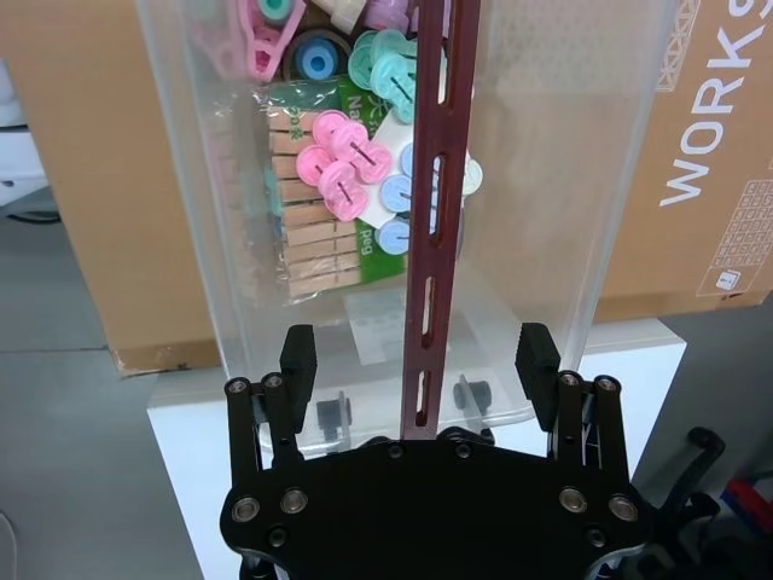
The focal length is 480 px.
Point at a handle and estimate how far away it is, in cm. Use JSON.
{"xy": [435, 242], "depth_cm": 18.7}
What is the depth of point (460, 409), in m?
0.289
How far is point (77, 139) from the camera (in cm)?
30.1
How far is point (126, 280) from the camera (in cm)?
35.7
